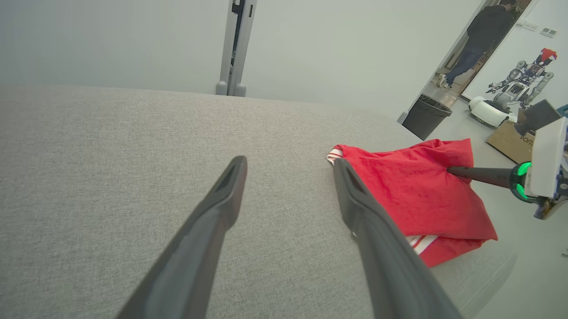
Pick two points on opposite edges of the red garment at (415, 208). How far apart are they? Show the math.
True size ≈ 17.0 cm
Endpoints: (398, 150), (432, 266)
Apparent size = √((432 − 398)² + (266 − 150)²) = 121 px
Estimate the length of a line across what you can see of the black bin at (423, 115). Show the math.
True size ≈ 18.8 cm
Endpoints: (412, 107), (437, 125)
Apparent size = √((437 − 412)² + (125 − 107)²) = 31 px
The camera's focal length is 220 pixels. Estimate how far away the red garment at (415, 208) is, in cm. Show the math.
Depth = focal length × true size ÷ apparent size = 220 × 17.0 ÷ 121 = 30.9 cm
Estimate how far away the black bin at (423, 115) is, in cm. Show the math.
Depth = focal length × true size ÷ apparent size = 220 × 18.8 ÷ 31 = 133.4 cm
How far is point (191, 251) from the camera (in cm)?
6.1
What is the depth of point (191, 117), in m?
0.345
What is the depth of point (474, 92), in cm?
305.8
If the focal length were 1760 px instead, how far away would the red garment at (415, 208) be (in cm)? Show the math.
Depth = focal length × true size ÷ apparent size = 1760 × 17.0 ÷ 121 = 247.3 cm
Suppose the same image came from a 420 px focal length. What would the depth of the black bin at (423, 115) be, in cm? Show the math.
Depth = focal length × true size ÷ apparent size = 420 × 18.8 ÷ 31 = 254.7 cm
